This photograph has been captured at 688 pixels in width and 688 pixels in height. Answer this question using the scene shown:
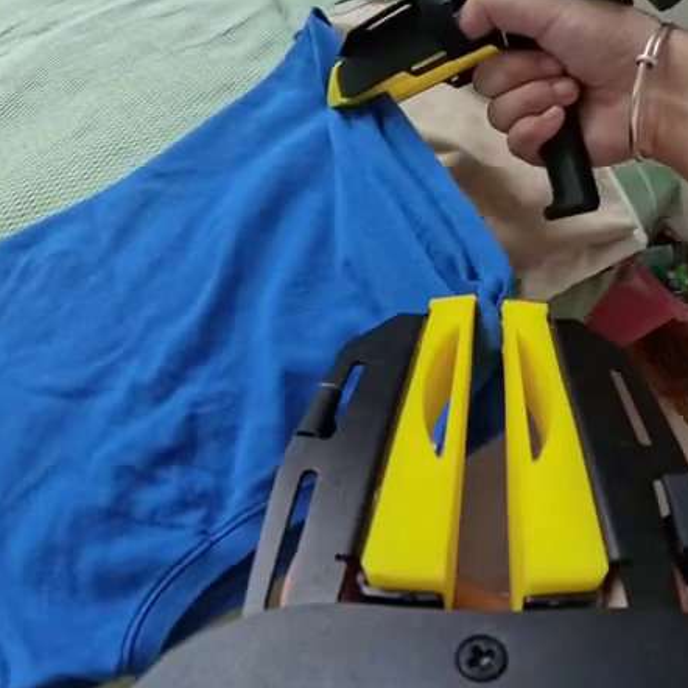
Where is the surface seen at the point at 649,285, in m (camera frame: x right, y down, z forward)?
(0.718, -0.140, 0.855)

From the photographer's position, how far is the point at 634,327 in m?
0.973

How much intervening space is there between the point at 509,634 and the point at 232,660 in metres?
0.039

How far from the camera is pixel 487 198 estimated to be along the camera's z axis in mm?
306

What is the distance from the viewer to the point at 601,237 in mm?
359

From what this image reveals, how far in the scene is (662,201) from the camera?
70.5 cm

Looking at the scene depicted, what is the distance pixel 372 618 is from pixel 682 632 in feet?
0.140

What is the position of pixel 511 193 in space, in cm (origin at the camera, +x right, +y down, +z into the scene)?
(12.6, -11.9, 31.2)

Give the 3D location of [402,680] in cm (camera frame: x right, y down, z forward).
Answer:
(0.4, 4.3, 4.7)

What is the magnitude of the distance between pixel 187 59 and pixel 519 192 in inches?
19.17

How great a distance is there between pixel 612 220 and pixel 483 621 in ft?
1.417

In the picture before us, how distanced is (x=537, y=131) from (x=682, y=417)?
4.449 ft

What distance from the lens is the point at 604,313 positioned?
40.06 inches

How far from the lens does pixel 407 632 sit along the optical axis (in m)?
0.052

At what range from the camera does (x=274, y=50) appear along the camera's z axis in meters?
0.552

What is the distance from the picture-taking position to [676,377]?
1044 millimetres

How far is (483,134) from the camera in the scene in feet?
1.078
